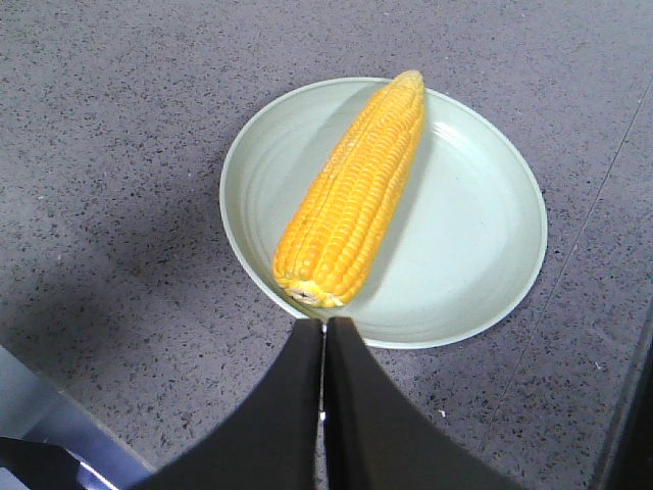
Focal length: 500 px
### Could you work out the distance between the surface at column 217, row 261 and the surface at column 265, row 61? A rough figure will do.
About 18 cm

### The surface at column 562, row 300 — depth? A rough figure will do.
About 31 cm

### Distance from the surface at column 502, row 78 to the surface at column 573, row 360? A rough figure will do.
About 23 cm

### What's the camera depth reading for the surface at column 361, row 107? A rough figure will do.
About 36 cm

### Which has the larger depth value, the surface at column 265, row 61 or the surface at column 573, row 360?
The surface at column 265, row 61

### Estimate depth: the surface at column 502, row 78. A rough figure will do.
About 41 cm

